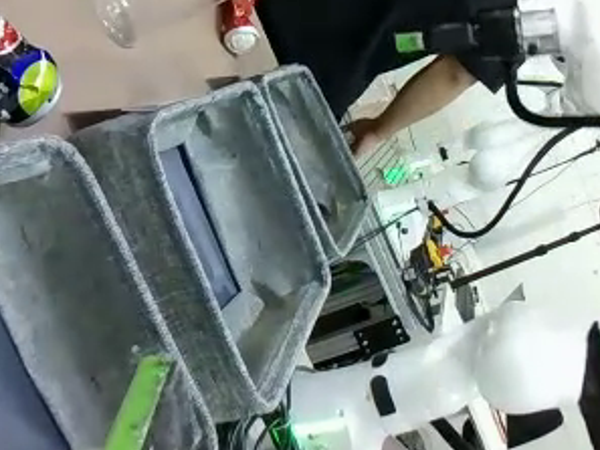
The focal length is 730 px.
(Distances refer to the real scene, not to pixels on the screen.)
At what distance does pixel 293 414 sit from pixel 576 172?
7.751ft

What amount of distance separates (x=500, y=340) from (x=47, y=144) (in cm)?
72.3

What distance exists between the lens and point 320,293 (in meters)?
0.721

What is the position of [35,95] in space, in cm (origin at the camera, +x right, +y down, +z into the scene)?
(-17.4, -8.4, 45.5)

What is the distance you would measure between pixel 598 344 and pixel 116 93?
58.2cm

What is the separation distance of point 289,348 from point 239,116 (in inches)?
9.76

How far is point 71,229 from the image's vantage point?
0.429 meters

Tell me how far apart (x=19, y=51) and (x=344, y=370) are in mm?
747

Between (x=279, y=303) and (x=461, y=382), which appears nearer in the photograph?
(x=279, y=303)

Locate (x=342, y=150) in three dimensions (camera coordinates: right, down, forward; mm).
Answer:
(63, -109, 1069)

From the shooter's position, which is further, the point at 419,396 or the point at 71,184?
the point at 419,396

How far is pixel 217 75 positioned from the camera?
91.0 centimetres

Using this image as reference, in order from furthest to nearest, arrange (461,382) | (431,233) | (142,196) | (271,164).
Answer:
1. (431,233)
2. (461,382)
3. (271,164)
4. (142,196)

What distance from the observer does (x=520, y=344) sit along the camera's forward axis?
3.043 ft

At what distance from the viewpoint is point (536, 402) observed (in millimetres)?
913

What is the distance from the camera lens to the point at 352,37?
1245 mm

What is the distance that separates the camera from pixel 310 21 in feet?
4.090

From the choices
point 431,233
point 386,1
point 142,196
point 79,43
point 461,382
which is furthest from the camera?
point 431,233

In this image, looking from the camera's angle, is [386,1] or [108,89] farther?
[386,1]

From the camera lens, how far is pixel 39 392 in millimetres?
427

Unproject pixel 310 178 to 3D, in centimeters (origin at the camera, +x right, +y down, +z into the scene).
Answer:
(1.5, -6.5, 103.0)

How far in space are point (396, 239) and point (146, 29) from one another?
1.610 m

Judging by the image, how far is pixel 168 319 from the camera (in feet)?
1.564
